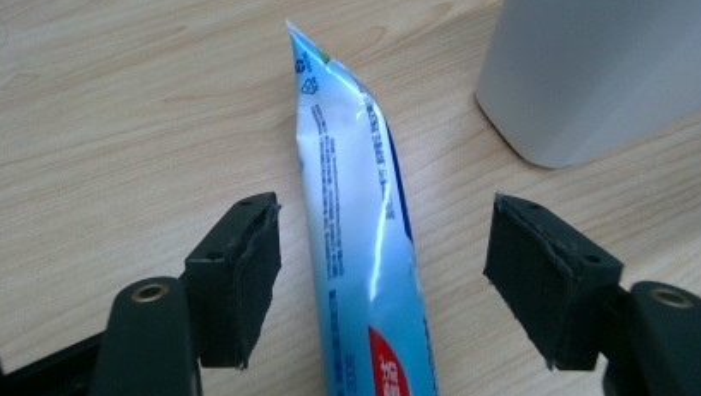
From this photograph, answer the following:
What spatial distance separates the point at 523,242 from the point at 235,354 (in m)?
0.066

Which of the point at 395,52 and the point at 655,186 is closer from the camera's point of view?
the point at 655,186

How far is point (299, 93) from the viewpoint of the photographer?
0.172m

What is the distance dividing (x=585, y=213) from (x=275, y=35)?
205 mm

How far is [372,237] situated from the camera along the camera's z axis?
0.449 feet

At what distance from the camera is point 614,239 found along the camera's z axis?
170 mm

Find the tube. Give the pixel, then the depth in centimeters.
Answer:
(362, 251), 13.6 centimeters

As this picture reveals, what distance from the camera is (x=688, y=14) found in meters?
0.104

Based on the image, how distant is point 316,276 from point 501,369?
0.083 metres

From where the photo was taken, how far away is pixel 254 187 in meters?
0.189

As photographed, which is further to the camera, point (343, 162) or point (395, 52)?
point (395, 52)

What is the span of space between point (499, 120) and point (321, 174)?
99 mm

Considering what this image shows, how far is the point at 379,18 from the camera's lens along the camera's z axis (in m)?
0.243

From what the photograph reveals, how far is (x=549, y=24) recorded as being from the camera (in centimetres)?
13.8

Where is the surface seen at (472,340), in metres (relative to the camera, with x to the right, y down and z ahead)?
(0.050, 0.059, 0.153)

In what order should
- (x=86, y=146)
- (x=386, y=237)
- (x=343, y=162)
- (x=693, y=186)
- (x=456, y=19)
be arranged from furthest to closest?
(x=456, y=19) → (x=86, y=146) → (x=693, y=186) → (x=343, y=162) → (x=386, y=237)

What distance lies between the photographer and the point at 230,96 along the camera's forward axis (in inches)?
8.50

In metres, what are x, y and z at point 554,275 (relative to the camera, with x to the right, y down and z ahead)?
(0.040, 0.015, 0.073)
